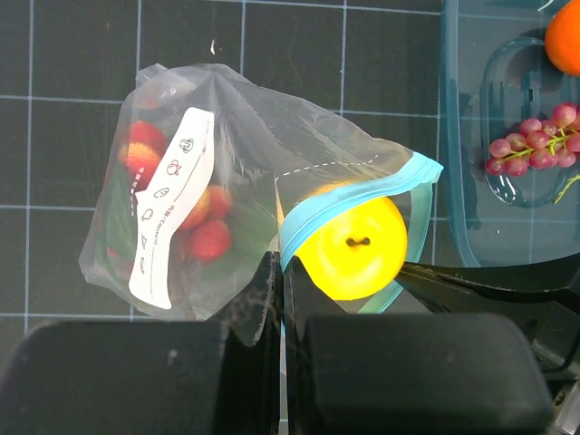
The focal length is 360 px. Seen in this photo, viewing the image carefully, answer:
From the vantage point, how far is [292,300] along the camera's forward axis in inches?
3.73

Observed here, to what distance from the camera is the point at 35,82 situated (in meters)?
0.35

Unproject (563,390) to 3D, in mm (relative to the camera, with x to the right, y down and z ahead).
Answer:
(103, 65, 133)

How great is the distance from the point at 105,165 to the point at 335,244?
264 millimetres

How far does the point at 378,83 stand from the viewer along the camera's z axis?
37.0 cm

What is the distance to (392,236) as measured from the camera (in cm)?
22.0

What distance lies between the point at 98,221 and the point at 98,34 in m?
0.19

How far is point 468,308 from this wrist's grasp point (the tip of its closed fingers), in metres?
0.11

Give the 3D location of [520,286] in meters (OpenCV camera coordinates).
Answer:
(0.110, 0.032, 0.169)

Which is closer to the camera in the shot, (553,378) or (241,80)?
(553,378)

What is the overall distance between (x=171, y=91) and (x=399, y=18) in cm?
24.7

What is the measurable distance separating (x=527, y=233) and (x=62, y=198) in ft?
1.60

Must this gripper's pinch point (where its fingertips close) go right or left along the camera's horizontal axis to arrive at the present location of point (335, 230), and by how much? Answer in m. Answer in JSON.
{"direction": "right", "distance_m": 0.031}

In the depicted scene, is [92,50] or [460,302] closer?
[460,302]

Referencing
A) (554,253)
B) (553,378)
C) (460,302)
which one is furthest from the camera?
(554,253)

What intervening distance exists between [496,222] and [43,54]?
1.627 ft

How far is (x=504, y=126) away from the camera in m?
0.38

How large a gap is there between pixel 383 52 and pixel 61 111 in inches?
13.14

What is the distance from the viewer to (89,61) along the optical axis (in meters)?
0.35

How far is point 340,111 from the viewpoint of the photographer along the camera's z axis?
0.37 meters

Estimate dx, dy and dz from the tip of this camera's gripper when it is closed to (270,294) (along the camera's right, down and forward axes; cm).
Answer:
(-0.2, 0.3, -5.1)

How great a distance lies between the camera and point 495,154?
356mm

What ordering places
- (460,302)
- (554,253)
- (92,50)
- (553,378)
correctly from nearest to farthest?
(553,378) < (460,302) < (92,50) < (554,253)

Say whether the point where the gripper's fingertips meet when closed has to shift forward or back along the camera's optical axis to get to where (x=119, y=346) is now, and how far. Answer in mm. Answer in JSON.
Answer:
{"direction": "back", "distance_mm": 117}

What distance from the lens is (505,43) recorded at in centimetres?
37.5

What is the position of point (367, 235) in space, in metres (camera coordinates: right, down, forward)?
(0.047, 0.010, 0.218)

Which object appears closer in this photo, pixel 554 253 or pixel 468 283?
pixel 468 283
